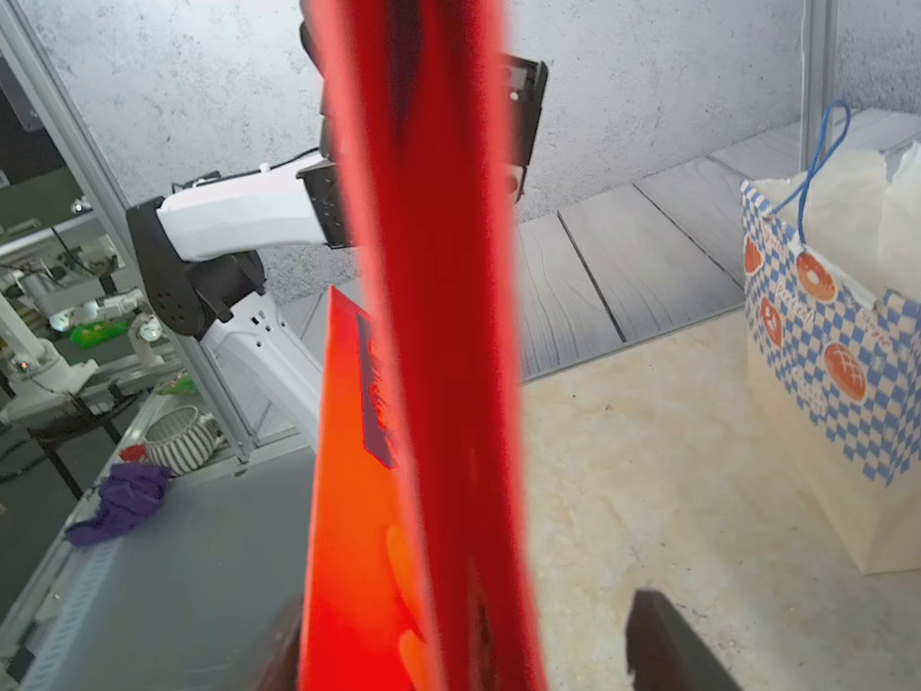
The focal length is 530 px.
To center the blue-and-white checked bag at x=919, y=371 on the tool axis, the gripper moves 32.8 centimeters to the right and 13.3 centimeters down.
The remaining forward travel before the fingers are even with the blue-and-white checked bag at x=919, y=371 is 27.4 centimeters.
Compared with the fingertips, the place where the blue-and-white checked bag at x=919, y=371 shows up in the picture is higher.
